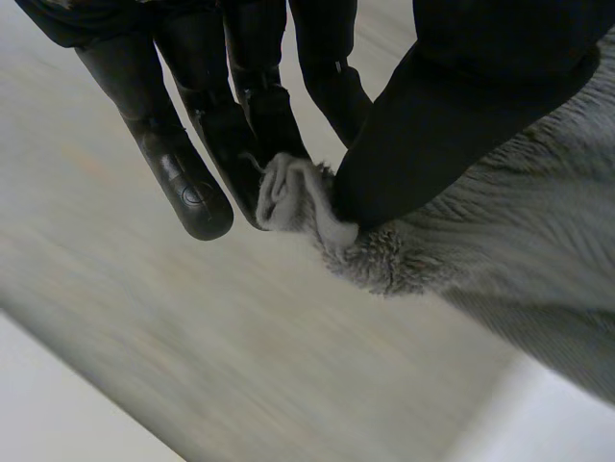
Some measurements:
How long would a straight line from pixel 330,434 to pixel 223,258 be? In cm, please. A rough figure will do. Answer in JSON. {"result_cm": 25}
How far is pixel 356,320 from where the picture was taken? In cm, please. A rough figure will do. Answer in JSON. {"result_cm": 46}
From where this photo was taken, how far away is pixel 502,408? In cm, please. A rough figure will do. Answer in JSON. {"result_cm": 42}
